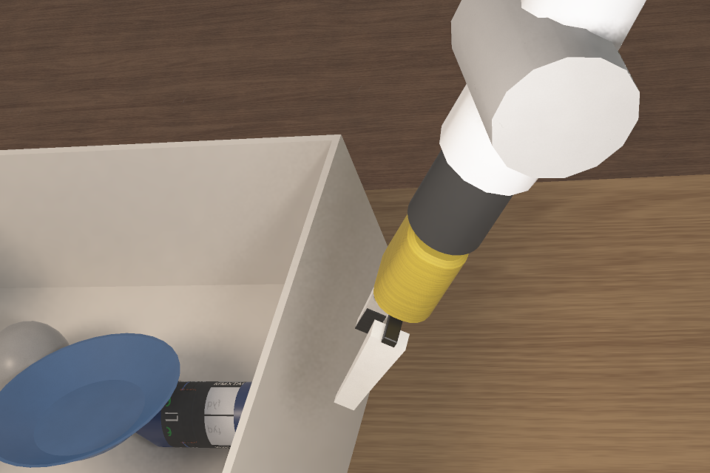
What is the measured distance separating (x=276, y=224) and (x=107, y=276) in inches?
7.54

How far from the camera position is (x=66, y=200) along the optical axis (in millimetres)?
1548

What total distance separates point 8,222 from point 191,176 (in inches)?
7.82

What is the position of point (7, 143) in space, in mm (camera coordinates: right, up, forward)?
(-604, 162, 3226)

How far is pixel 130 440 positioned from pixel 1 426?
0.109 meters

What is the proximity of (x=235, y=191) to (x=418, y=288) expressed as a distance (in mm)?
435

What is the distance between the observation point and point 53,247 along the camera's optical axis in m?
1.602

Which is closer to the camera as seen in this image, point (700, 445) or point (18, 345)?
point (700, 445)

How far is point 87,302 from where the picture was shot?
162.1cm

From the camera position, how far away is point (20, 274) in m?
1.644

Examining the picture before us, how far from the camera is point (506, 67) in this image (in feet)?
3.067

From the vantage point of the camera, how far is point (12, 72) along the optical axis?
11.032ft

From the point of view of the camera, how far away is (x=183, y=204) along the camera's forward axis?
1.516 meters

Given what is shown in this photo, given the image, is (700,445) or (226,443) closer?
(700,445)

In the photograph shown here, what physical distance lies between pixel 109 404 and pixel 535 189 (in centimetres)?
39.9

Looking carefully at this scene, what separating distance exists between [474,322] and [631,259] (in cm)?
13.5

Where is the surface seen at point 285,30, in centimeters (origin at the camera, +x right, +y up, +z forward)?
(-12.1, 35.6, 321.2)

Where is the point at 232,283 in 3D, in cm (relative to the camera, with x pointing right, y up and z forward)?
(-10.4, -4.0, 158.2)

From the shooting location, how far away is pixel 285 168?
1.453m

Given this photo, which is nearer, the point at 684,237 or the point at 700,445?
the point at 700,445

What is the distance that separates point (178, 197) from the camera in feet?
4.958
